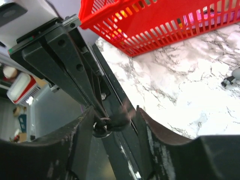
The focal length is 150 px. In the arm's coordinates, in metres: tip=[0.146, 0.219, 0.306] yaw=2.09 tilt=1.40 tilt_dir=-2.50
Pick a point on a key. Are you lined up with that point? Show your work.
Key: at (119, 119)
Going straight down, the gripper lands at: (129, 117)
Gap right in the picture ≈ -0.009 m
Gap up in the picture ≈ -0.002 m
Picture right, in the arm's axes = (cos(yaw), sin(yaw)) = (cos(2.09), sin(2.09)) = (-0.496, 0.868)
Picture up, in the arm's axes = (-sin(yaw), cos(yaw)) = (-0.868, -0.496)
Move = gap right × picture right + gap up × picture up = -0.009 × (-0.496, 0.868) + (-0.002) × (-0.868, -0.496) = (0.006, -0.007) m
New position = tip + move = (0.146, 0.219) + (0.006, -0.007) = (0.152, 0.212) m
Length of the move = √(0.006² + (-0.007)²) = 0.009 m
Lined up (within 0.02 m)? 0.009 < 0.02, so yes
